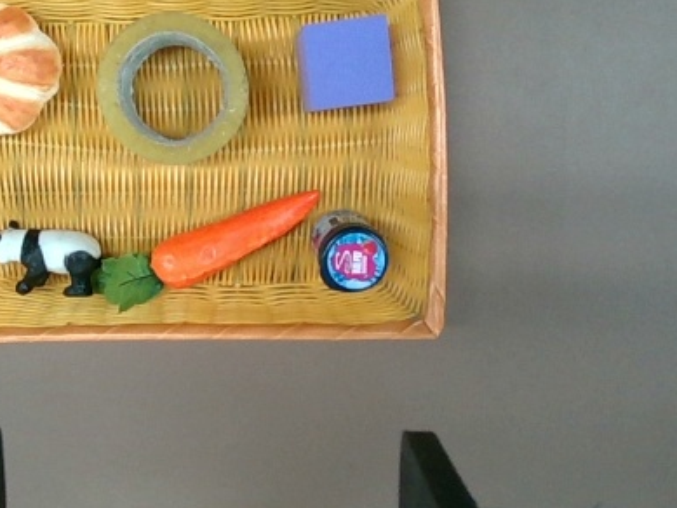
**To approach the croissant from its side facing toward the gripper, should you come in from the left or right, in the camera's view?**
right

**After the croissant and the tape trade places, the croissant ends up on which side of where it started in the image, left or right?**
right

